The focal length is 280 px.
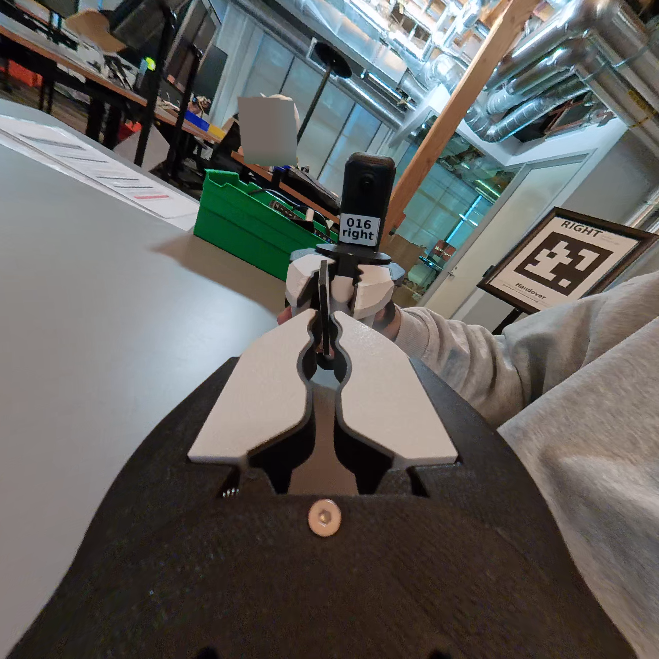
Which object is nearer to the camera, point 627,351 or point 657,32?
point 627,351

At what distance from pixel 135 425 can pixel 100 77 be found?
2830 mm

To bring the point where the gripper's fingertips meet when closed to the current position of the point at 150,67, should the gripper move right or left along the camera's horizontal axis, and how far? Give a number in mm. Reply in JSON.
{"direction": "left", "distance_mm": 1844}

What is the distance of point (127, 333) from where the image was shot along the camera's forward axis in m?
0.219

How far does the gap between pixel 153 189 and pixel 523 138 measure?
15.546 ft

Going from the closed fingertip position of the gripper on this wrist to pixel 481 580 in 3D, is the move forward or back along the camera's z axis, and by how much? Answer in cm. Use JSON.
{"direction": "back", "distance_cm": 10.1}

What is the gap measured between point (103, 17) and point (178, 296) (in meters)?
2.608

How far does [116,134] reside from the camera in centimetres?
258.8

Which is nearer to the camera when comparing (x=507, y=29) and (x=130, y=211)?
(x=130, y=211)

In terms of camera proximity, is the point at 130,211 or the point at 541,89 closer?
the point at 130,211

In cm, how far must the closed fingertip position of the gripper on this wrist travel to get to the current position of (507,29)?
340.5

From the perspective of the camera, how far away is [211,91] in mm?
4740

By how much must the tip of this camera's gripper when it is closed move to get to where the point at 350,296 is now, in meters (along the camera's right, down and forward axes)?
(0.021, -0.020, 0.110)

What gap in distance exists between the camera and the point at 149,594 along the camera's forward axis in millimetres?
41

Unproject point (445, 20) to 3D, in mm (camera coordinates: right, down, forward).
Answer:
(1285, -3414, 3057)

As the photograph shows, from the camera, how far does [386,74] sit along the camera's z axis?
4.166 m

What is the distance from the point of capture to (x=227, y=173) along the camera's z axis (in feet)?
1.706

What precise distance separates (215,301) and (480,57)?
3.214 meters

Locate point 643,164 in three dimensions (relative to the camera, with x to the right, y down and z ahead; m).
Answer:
(2.660, -1.401, 2.343)

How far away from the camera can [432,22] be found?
10.620ft

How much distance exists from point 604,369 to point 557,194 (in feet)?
10.994

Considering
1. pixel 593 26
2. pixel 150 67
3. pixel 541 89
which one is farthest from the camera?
pixel 150 67

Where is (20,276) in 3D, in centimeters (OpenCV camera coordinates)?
(-23.3, -4.0, 20.9)

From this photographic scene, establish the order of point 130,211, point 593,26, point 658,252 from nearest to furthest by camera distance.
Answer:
point 130,211, point 593,26, point 658,252

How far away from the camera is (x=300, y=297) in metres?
0.165

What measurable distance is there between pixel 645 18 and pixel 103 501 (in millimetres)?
3604

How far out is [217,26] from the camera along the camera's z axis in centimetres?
112.7
